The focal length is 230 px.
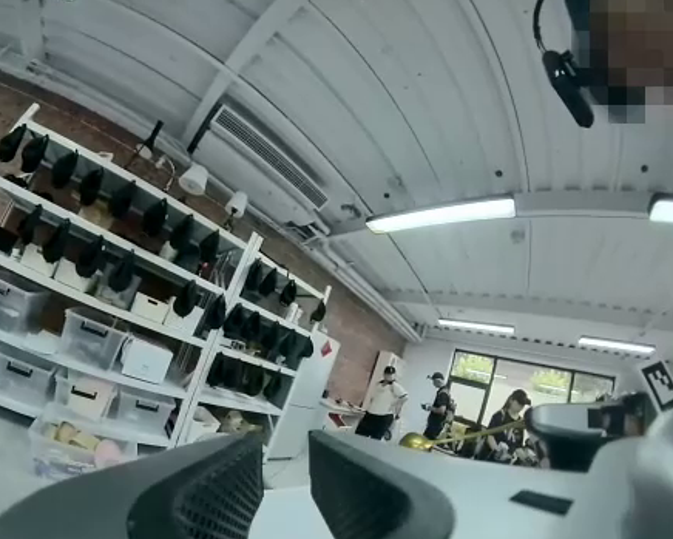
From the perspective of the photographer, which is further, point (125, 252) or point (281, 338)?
point (281, 338)

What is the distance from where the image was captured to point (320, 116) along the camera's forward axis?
1.997 metres

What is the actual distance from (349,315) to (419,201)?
251.1 centimetres

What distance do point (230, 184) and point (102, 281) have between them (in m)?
1.827

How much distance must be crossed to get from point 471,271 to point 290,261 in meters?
2.672

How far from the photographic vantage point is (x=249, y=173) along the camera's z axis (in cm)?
232.6

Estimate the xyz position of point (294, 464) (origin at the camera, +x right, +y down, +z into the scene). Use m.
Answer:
(-0.439, 2.420, 2.262)

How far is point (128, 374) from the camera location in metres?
1.141

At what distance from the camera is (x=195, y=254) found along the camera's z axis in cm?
170.2

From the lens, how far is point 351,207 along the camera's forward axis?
7.719 feet

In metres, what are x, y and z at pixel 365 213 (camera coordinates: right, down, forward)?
(0.368, -0.707, 3.040)

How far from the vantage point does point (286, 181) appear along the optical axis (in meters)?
2.361

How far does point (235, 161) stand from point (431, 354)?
6.049m

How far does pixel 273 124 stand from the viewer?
214.6 cm

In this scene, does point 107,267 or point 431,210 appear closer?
point 107,267

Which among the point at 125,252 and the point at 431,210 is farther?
the point at 431,210

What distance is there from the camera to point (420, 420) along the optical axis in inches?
200.08
